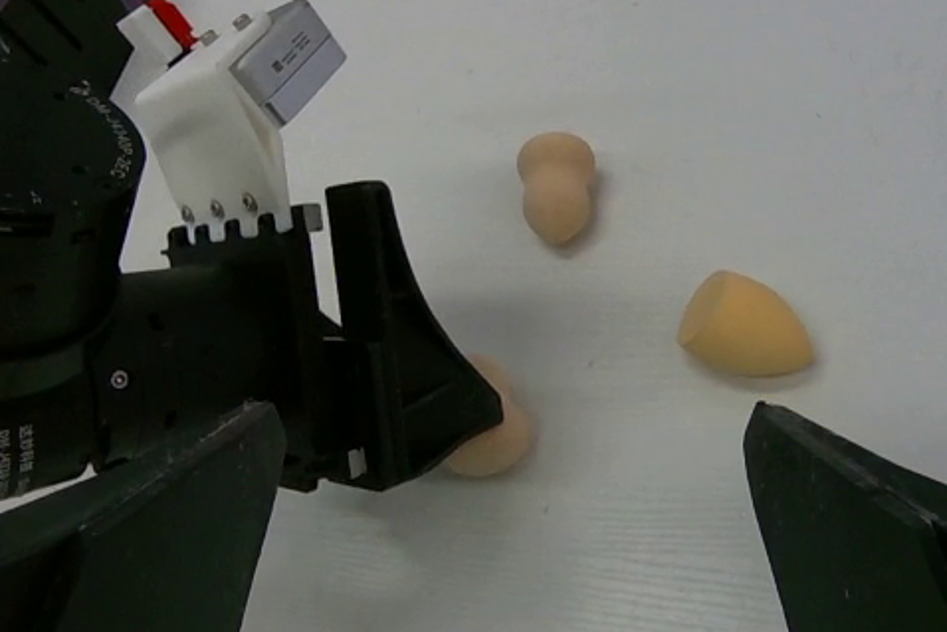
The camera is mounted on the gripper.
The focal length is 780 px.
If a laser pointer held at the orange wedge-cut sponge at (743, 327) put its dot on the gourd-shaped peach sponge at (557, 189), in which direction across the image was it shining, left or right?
left
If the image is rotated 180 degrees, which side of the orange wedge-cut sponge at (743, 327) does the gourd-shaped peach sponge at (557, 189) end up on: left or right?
right
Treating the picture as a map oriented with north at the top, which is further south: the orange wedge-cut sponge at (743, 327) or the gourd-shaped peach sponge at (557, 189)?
the orange wedge-cut sponge
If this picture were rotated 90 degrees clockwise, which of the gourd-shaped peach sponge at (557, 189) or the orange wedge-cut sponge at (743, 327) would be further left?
the orange wedge-cut sponge
